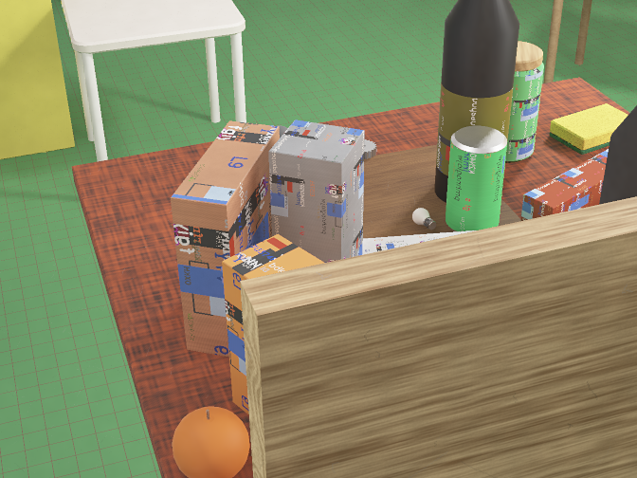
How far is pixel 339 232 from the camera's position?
3.301 ft

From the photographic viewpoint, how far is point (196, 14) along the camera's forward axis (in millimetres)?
2559

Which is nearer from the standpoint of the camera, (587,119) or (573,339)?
(573,339)

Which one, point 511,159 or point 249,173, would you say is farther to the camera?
point 511,159

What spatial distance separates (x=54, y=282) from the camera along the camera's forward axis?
2.364 metres

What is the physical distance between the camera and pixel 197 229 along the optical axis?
957 millimetres

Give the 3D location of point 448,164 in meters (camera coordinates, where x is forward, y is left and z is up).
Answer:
(1.259, -0.165, 0.094)

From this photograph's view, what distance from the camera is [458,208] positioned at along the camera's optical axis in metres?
1.207

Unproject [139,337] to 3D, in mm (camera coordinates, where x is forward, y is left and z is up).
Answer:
(1067, 193, -106)

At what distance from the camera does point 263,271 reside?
872mm

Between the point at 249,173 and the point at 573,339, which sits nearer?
the point at 573,339

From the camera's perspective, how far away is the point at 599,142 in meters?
1.399

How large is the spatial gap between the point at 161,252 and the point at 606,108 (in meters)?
0.693

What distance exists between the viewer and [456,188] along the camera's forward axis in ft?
3.923

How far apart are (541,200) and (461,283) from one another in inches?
36.02

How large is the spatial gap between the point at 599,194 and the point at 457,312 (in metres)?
0.981

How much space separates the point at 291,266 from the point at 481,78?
429mm

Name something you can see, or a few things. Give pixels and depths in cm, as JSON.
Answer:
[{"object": "can", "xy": [475, 178], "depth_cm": 117.5}, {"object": "bulb", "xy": [423, 218], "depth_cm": 123.1}, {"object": "sponge", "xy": [587, 128], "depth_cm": 140.6}, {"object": "box", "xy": [220, 225], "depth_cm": 94.6}]
